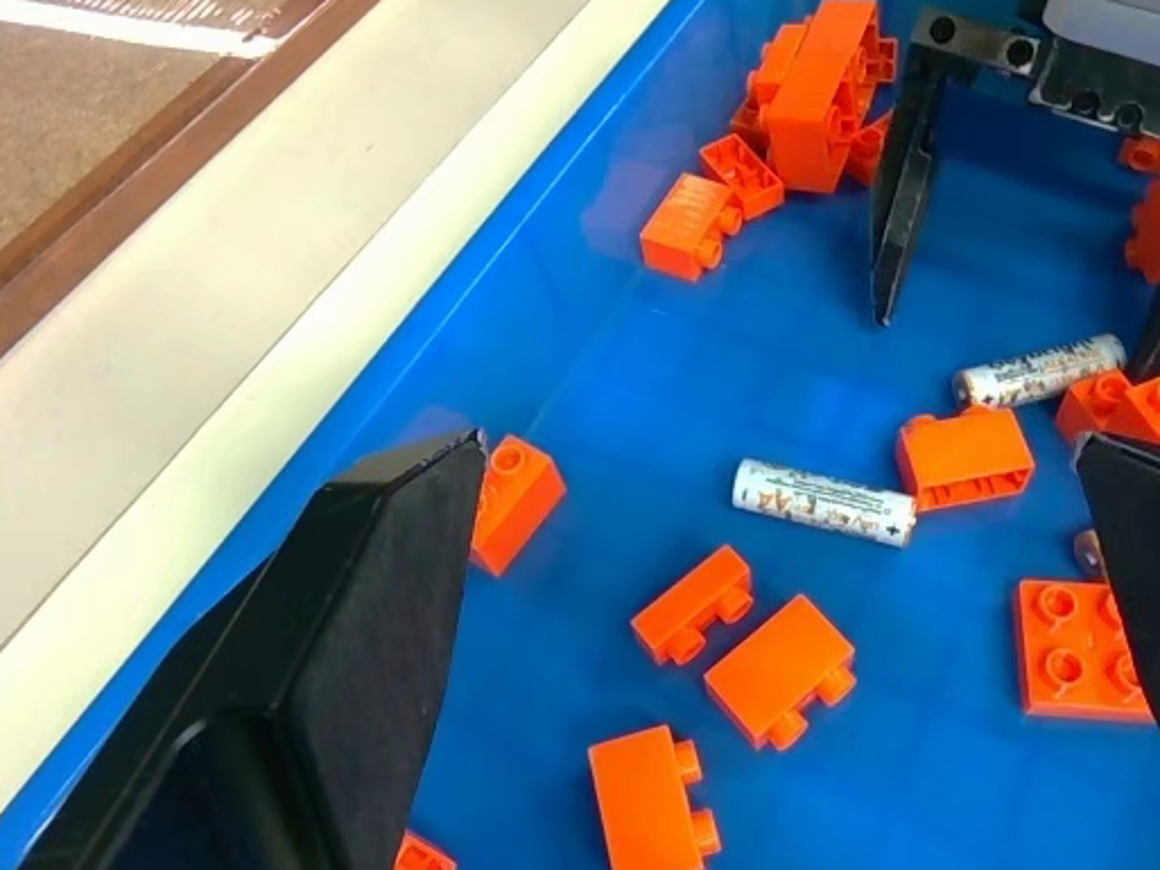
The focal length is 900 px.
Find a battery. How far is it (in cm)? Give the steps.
Location: (769, 491)
Opposite edges: (736, 483), (915, 523)
Apparent span = √((915 - 736)² + (523 - 483)²) = 183 px
Physical span ≈ 4.4 cm
Distance from the camera = focal length × physical span / apparent span = 900 × 4.4 / 183 = 21.6 cm
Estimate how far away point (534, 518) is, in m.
0.23
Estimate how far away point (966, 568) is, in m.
0.22
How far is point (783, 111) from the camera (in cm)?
25.8
